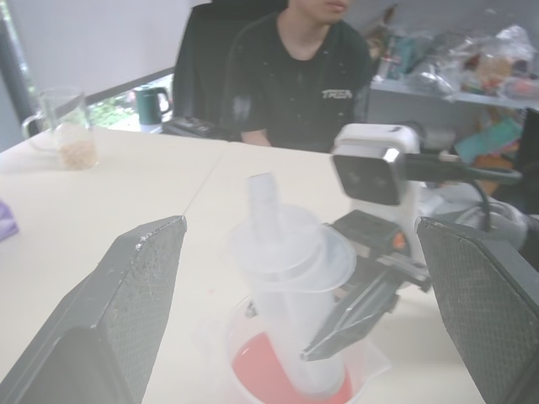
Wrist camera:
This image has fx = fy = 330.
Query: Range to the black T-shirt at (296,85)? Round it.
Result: 91 cm.
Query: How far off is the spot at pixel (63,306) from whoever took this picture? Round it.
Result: 6 cm.
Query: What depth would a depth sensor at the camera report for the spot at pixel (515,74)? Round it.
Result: 123 cm.
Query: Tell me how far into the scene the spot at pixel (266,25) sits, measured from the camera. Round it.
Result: 88 cm.
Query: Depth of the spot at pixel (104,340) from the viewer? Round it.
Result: 6 cm.
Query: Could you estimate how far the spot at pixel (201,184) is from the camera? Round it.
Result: 54 cm.
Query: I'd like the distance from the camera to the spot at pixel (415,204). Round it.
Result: 21 cm.
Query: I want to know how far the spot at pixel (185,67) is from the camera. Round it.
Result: 112 cm.
